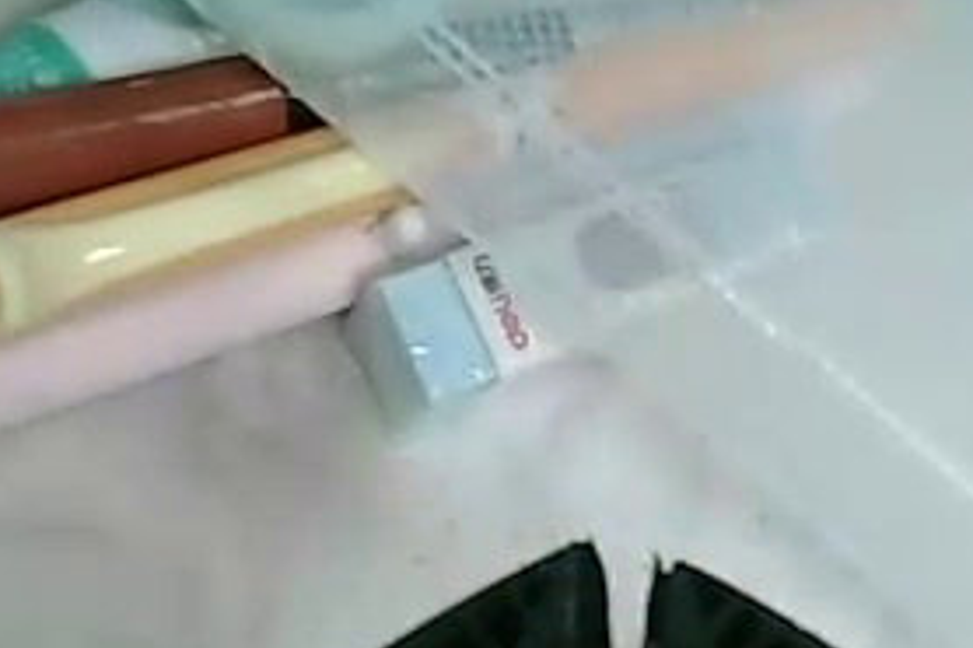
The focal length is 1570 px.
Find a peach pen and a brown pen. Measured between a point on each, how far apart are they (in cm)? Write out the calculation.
Peach pen: pixel (659, 75), depth ≈ 21.3 cm
Brown pen: pixel (68, 141), depth ≈ 15.6 cm
Gap in the image plane ≈ 5.9 cm
Depth gap = 21.3 - 15.6 = 5.7 cm
Total distance = √(gap in the image plane² + depth gap²) = √(5.9² + 5.7²) = 8.2 cm
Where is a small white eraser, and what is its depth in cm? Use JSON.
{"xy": [456, 334], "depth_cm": 17.5}
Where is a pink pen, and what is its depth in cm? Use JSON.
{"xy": [68, 369], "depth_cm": 15.6}
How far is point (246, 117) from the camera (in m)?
0.167
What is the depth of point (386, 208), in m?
0.175
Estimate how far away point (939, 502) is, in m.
0.204
